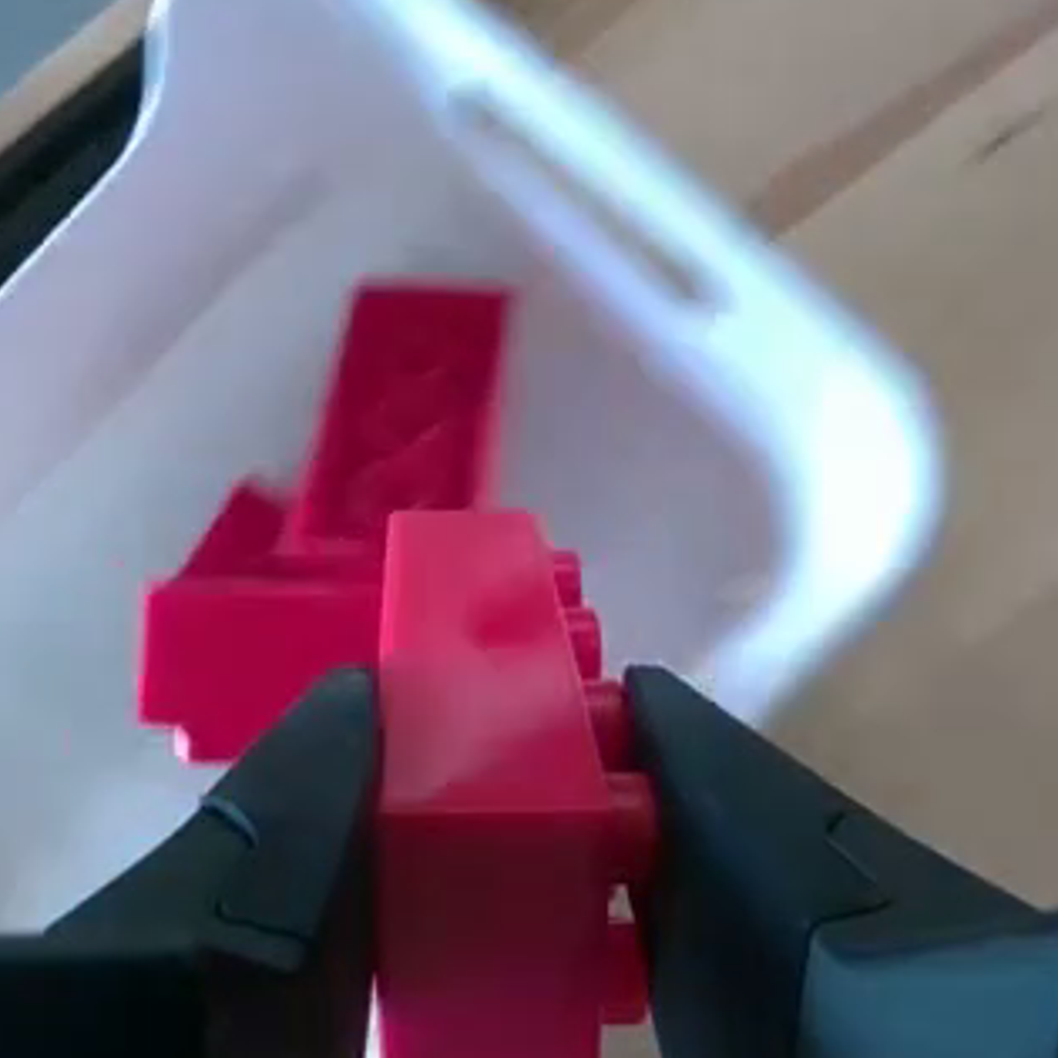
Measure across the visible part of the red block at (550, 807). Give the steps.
Physical span: about 2.1 cm
Opposite edges: (381, 807), (649, 807)
Span in pixels = 649 - 381 = 268 px
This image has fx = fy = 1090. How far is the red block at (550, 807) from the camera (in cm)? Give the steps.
Depth = focal length * physical span / span in pixels = 1090 * 2.1 / 268 = 8.5 cm
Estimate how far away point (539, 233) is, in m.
0.206
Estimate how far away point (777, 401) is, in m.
0.172
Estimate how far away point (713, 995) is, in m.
0.074
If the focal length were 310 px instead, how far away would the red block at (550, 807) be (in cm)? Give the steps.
Depth = focal length * physical span / span in pixels = 310 * 2.1 / 268 = 2.4 cm
